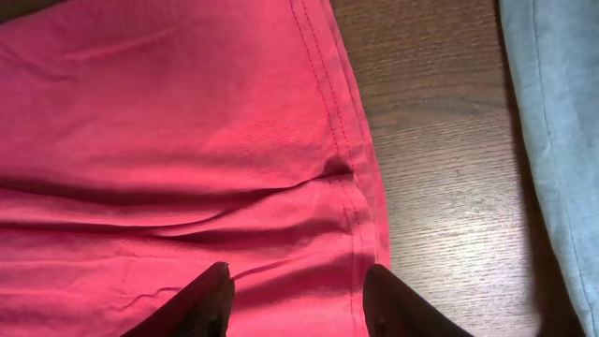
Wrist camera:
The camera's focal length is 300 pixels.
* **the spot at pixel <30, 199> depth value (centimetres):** 20.3
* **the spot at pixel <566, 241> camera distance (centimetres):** 16.7
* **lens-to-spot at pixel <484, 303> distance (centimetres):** 20.4
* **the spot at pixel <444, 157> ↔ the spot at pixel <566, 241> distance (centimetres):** 8.0
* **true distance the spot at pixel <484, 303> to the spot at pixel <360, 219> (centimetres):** 10.6
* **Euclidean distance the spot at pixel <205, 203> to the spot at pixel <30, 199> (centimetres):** 12.1
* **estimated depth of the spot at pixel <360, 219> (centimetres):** 19.1
